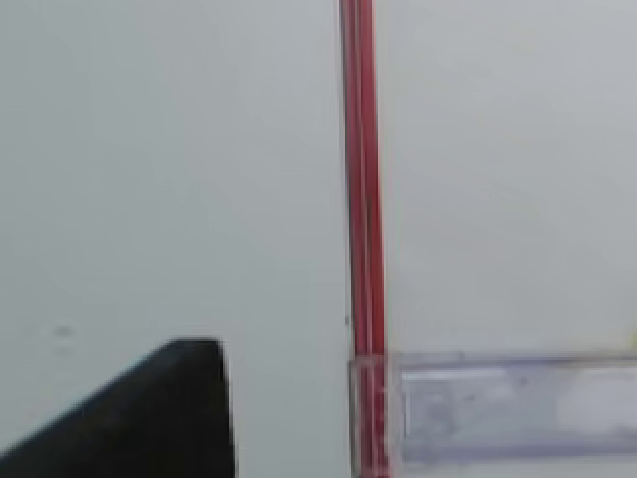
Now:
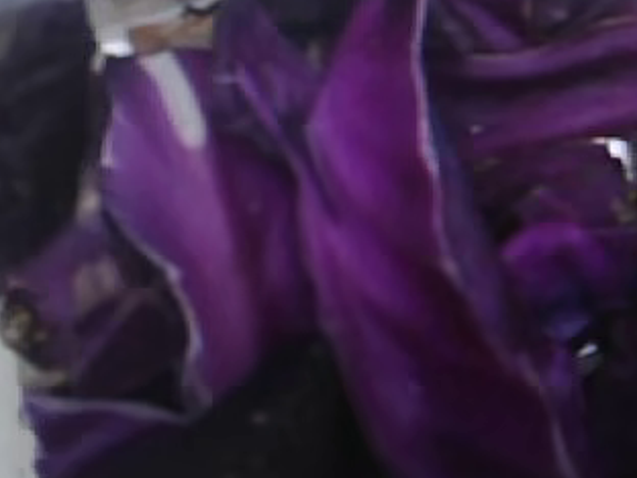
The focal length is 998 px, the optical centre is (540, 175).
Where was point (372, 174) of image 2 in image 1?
out of view
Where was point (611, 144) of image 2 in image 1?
out of view
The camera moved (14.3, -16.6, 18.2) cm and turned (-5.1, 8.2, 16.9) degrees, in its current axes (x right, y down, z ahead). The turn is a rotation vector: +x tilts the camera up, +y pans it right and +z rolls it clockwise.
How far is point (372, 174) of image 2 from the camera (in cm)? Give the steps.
In image 1: out of view, so can't triangulate
Depth by eye ≈ 11.4 cm
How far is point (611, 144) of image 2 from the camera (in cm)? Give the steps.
In image 1: out of view, so can't triangulate
Depth by eye ≈ 14.3 cm
